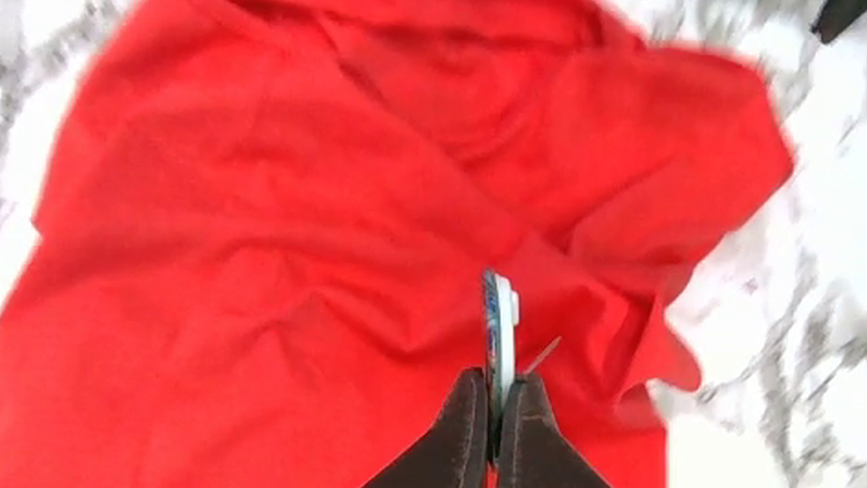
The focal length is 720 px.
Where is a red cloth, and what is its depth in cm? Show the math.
Pixel: (365, 101)
Edge pixels: (49, 179), (776, 185)
Apparent size = √((776 − 49)² + (185 − 179)²) = 727 px
Actual size ≈ 36.0 cm
Depth = focal length × actual size / apparent size = 720 × 36.0 / 727 = 35.7 cm
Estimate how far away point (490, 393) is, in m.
0.130
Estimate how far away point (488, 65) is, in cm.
39.1
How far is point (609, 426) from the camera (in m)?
0.355
